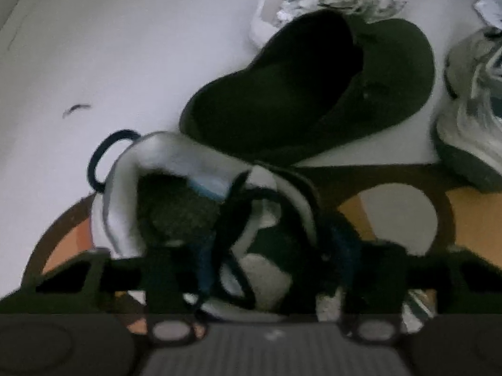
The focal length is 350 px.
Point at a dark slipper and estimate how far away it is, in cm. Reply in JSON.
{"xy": [333, 80], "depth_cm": 29.5}
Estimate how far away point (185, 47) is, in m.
0.360
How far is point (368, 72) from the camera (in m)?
0.264
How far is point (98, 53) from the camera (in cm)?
33.8
